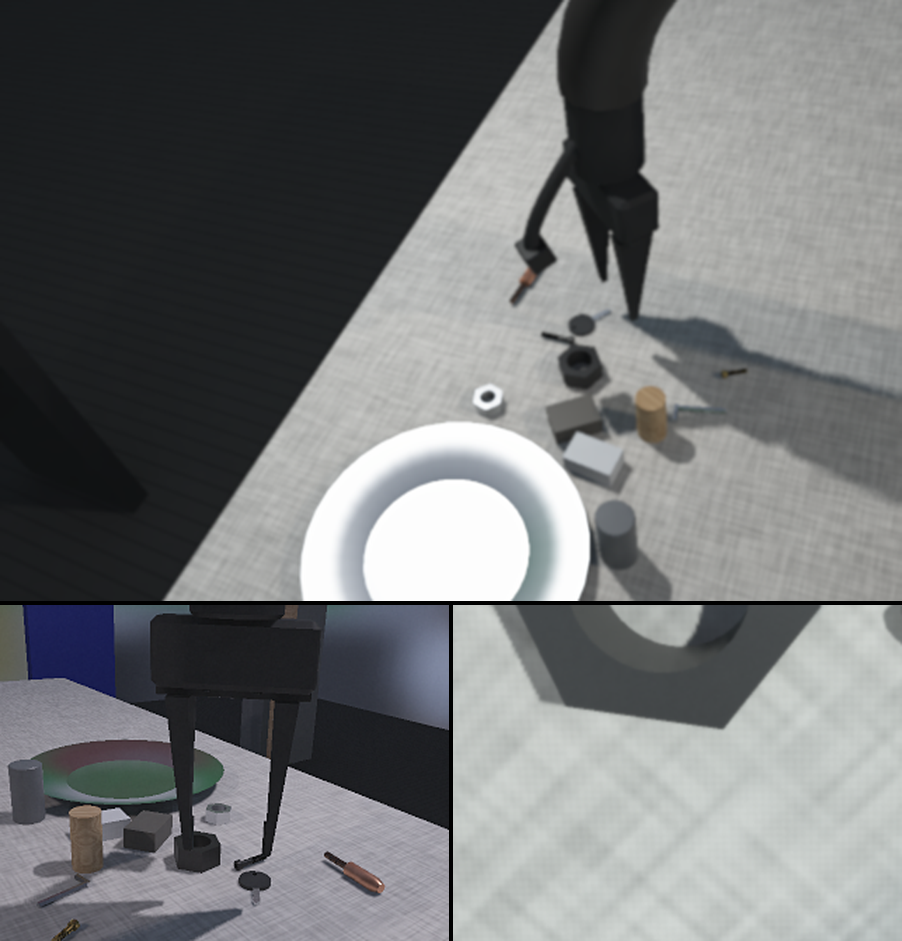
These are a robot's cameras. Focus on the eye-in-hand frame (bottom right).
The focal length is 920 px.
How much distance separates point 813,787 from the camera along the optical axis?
15.4cm

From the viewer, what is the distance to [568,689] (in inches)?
5.22

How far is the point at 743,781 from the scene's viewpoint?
0.15 meters

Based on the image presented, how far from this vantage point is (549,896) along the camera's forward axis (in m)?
0.17

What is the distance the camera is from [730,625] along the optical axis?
14.7cm
